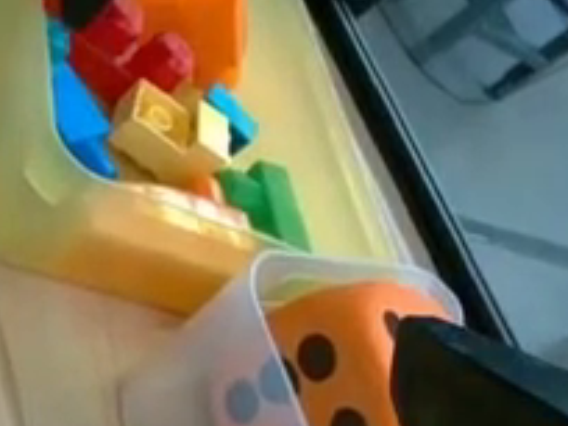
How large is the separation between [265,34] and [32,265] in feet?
0.856

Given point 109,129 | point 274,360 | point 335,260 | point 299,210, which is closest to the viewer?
point 274,360

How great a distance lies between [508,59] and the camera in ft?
12.530

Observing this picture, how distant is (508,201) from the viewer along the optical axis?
3192 millimetres

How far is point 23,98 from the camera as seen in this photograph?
0.315m

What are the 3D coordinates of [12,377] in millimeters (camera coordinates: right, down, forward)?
(-95, 58, 309)

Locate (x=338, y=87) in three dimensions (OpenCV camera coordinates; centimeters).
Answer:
(3.4, -8.7, 66.0)

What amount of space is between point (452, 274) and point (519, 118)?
3.256 meters

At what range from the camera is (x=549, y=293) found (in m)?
3.063

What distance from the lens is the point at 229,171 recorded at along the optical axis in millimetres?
440

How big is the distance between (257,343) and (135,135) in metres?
0.147

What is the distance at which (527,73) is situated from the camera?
3829mm

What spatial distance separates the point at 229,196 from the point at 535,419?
0.349 meters

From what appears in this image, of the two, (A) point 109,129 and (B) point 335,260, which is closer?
(B) point 335,260

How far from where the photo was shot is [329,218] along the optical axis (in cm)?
49.0

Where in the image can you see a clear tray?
(210, 366)

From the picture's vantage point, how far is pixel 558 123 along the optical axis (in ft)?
13.171
